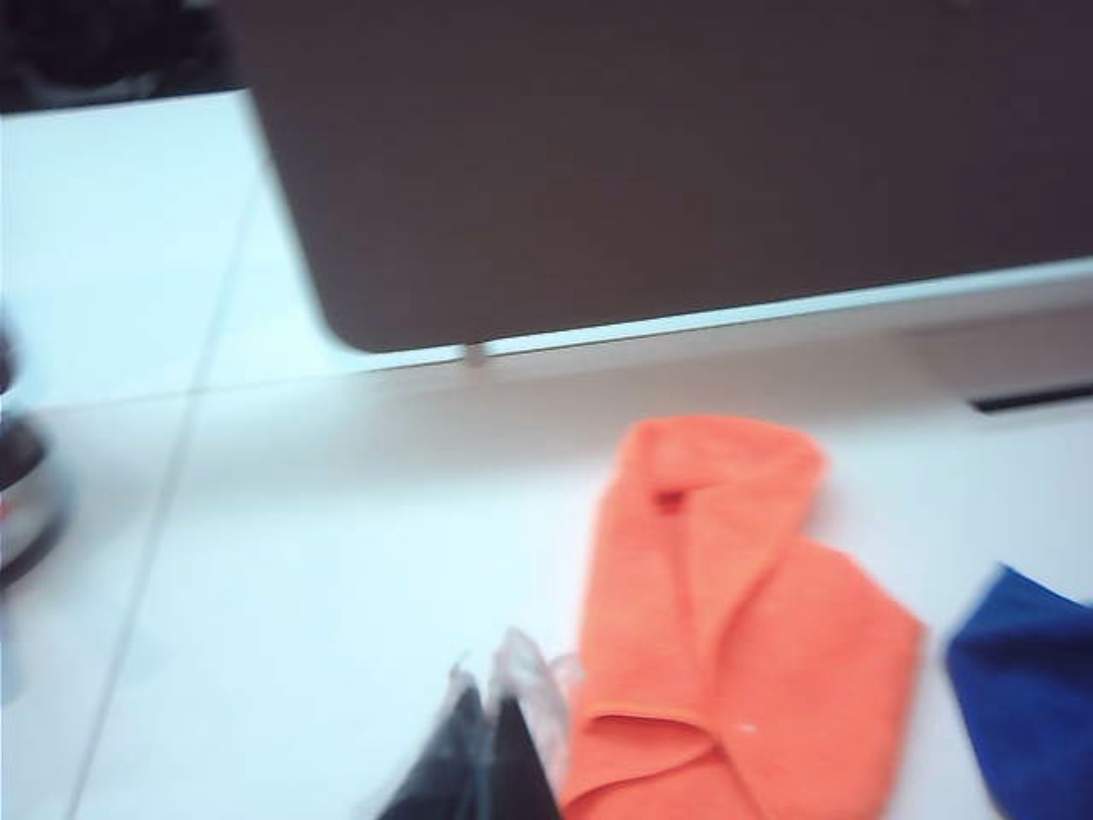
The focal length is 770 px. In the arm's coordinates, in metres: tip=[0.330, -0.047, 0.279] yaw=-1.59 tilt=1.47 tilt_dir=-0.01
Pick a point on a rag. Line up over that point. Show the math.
Rag: at (1023, 684)
Where the gripper would land: below the picture
Error right in the picture ~ 0.203 m
Error up in the picture ~ 0.167 m
Picture right, in the arm's axes = (cos(yaw), sin(yaw)) = (cos(-1.59), sin(-1.59)) = (-0.019, -1.000)
Picture up, in the arm's axes = (-sin(yaw), cos(yaw)) = (1.000, -0.019)
Move = error right * picture right + error up * picture up = 0.203 * (-0.019, -1.000) + 0.167 * (1.000, -0.019) = (0.163, -0.206) m
New position = tip + move = (0.330, -0.047) + (0.163, -0.206) = (0.493, -0.253) m
Distance to move = sqrt(0.163**2 + (-0.206)**2) = 0.263 m
Lined up before the move (within 0.02 m)? 0.263 >= 0.02, so no
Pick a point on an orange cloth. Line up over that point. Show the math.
Orange cloth: at (736, 631)
Where the gripper would land: below the picture
Error right in the picture ~ 0.075 m
Error up in the picture ~ 0.188 m
Picture right, in the arm's axes = (cos(yaw), sin(yaw)) = (cos(-1.59), sin(-1.59)) = (-0.019, -1.000)
Picture up, in the arm's axes = (-sin(yaw), cos(yaw)) = (1.000, -0.019)
Move = error right * picture right + error up * picture up = 0.075 * (-0.019, -1.000) + 0.188 * (1.000, -0.019) = (0.187, -0.079) m
New position = tip + move = (0.330, -0.047) + (0.187, -0.079) = (0.517, -0.126) m
Distance to move = sqrt(0.187**2 + (-0.079)**2) = 0.203 m
Lined up before the move (within 0.02 m)? 0.203 >= 0.02, so no
